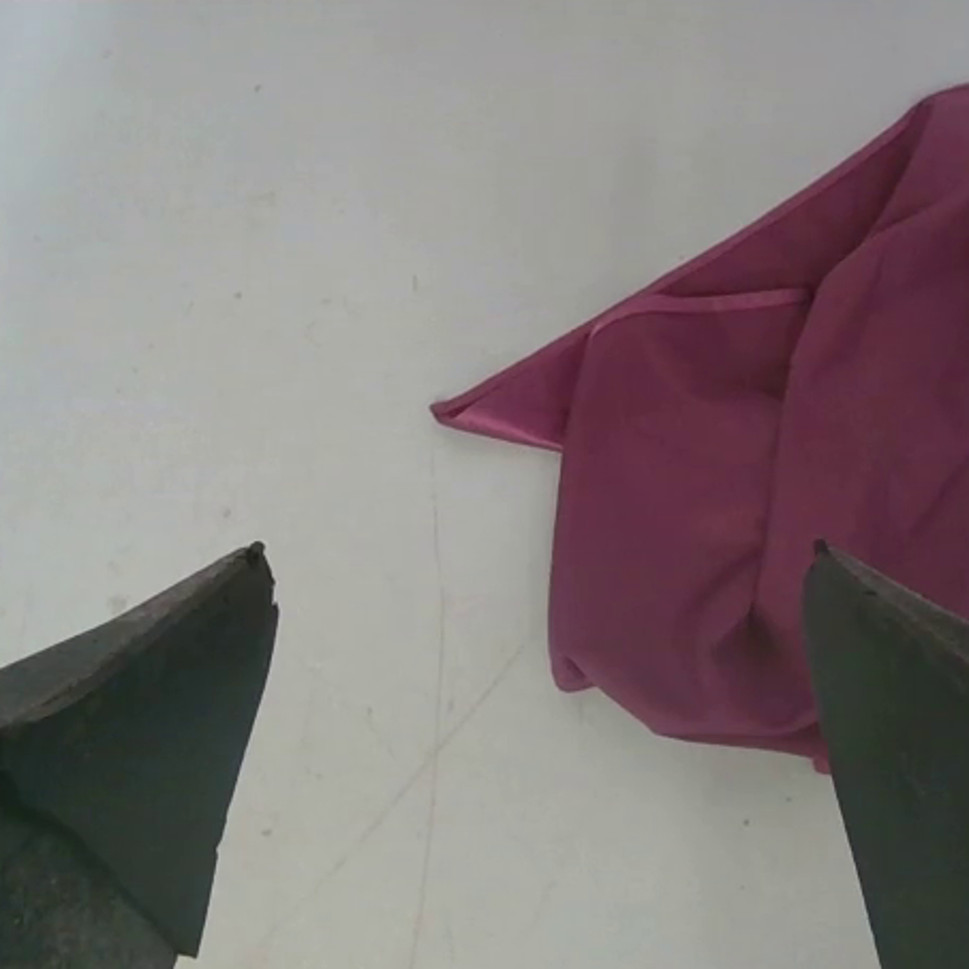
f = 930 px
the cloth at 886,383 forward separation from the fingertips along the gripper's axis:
24 cm.
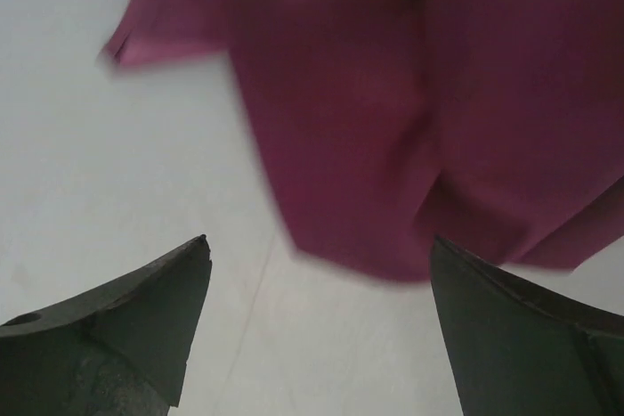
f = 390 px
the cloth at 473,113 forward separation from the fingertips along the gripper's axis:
6 cm.
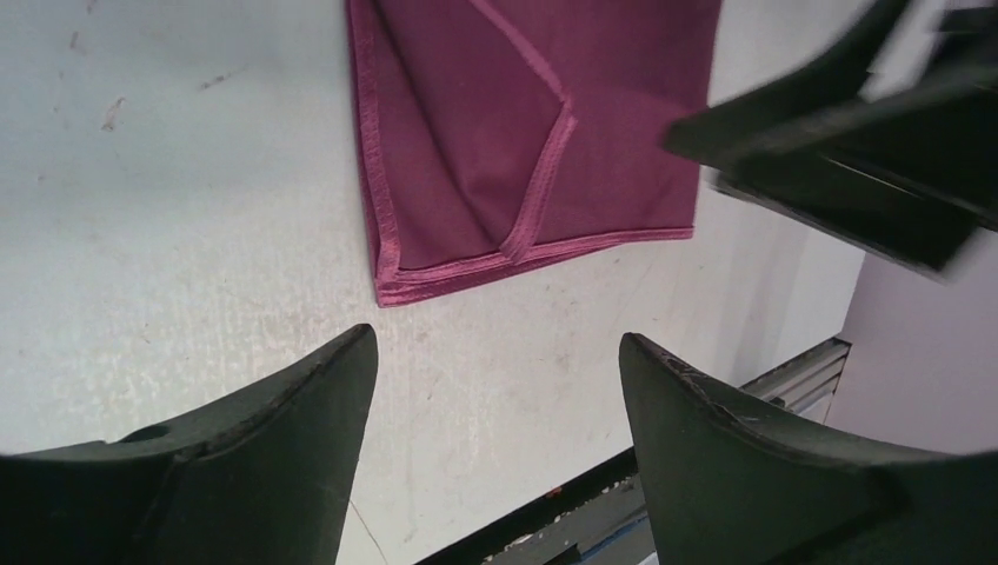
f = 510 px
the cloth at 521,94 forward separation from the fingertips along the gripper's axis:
14 cm.
